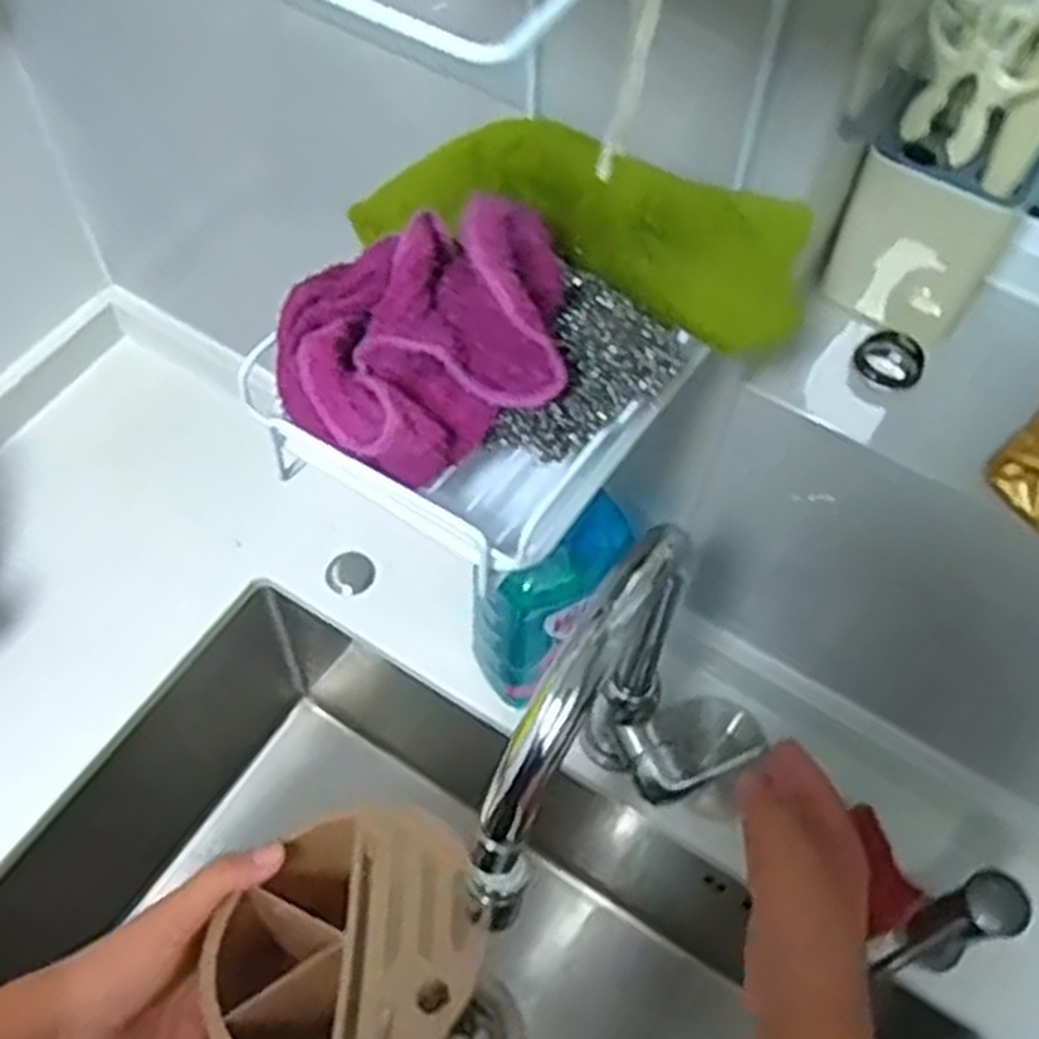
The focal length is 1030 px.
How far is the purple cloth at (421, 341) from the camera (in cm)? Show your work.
Edges: (288, 418), (561, 258)
Actual size ≈ 12.4 cm
Size in pixels = √((561 - 288)² + (418 - 258)²) = 316 px
Distance from the camera = focal length · actual size / size in pixels = 1030 · 12.4 / 316 = 40.4 cm
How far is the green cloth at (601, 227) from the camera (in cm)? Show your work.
Edges: (351, 204), (792, 333)
Actual size ≈ 20.2 cm
Size in pixels = √((792 - 351)² + (333 - 204)²) = 459 px
Distance from the camera = focal length · actual size / size in pixels = 1030 · 20.2 / 459 = 45.3 cm
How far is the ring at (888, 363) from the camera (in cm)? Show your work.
Edges: (852, 360), (924, 360)
Actual size ≈ 3.9 cm
Size in pixels = 924 - 852 = 72 px
Distance from the camera = focal length · actual size / size in pixels = 1030 · 3.9 / 72 = 55.8 cm
